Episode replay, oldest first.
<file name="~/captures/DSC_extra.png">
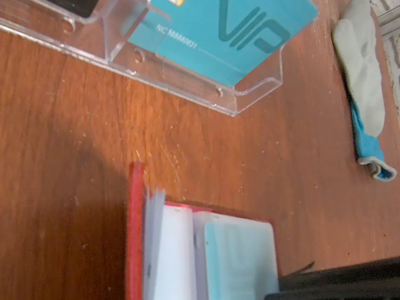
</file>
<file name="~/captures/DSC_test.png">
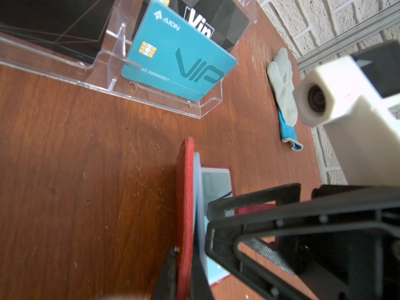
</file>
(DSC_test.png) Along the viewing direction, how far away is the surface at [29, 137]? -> 8.1 centimeters
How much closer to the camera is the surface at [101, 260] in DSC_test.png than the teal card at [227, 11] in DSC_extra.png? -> 5.7 centimeters
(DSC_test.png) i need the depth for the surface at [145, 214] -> 12.0 centimeters
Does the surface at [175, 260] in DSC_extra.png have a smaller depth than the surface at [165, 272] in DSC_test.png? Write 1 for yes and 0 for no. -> 0
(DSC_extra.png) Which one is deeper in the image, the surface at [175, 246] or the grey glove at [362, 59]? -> the grey glove at [362, 59]
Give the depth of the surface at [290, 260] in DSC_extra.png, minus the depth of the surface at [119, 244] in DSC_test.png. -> 11.5 centimeters
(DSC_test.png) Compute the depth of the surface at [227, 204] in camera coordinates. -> 14.4 centimeters
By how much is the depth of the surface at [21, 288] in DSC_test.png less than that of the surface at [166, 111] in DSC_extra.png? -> 8.5 centimeters
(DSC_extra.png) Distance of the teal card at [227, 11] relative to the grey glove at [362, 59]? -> 33.3 centimeters
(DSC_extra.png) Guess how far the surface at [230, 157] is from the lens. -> 18.8 centimeters
